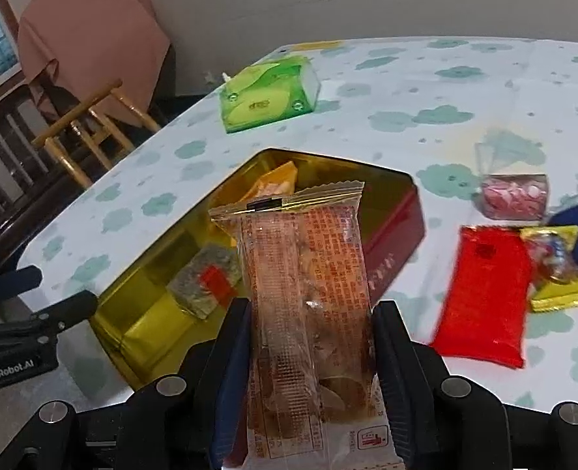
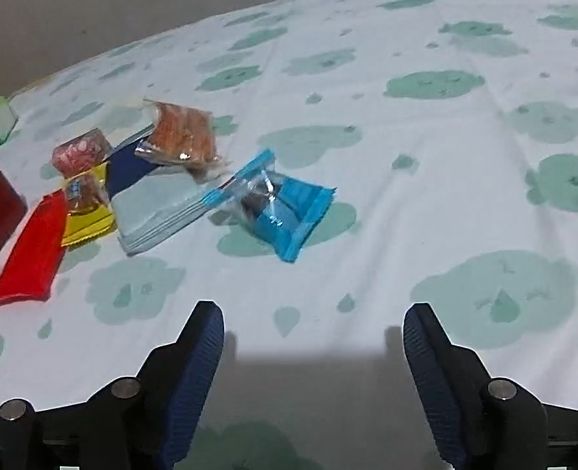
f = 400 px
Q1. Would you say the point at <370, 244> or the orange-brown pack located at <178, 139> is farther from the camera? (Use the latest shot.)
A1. Comparing the orange-brown pack located at <178, 139> and the point at <370, 244>, the more distant object is the orange-brown pack located at <178, 139>.

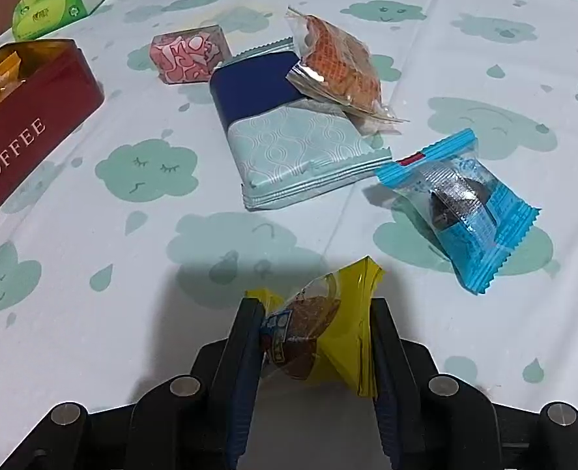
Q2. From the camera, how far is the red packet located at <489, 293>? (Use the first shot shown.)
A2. Measured from the camera, the red packet located at <489, 293> is 0.23 m away.

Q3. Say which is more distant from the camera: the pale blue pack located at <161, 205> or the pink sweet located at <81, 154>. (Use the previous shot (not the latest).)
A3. Seen from the camera, of the pale blue pack located at <161, 205> and the pink sweet located at <81, 154> the further one is the pink sweet.

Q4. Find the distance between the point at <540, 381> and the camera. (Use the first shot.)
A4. In camera coordinates, the point at <540, 381> has a depth of 0.19 m.

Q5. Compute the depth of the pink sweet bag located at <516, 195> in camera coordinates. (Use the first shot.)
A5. The pink sweet bag located at <516, 195> appears at a camera distance of 0.26 m.

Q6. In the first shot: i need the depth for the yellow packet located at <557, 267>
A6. Along the camera's viewing axis, the yellow packet located at <557, 267> is 0.21 m out.

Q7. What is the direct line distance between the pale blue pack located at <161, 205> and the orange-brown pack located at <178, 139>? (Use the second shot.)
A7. The 3D distance between the pale blue pack located at <161, 205> and the orange-brown pack located at <178, 139> comes to 0.05 m.

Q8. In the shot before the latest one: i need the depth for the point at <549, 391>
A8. Along the camera's viewing axis, the point at <549, 391> is 0.11 m out.

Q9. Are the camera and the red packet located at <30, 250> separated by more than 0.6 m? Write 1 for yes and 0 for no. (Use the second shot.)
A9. 0

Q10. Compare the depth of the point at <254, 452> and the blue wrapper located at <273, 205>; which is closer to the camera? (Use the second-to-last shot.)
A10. Between the point at <254, 452> and the blue wrapper located at <273, 205>, the one closer to the camera is the point at <254, 452>.

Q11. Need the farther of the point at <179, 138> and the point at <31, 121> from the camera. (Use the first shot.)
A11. Measured from the camera, the farther of the point at <179, 138> and the point at <31, 121> is the point at <31, 121>.

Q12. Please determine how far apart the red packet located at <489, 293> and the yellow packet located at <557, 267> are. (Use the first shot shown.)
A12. A straight line from the red packet located at <489, 293> to the yellow packet located at <557, 267> would be 0.05 m long.

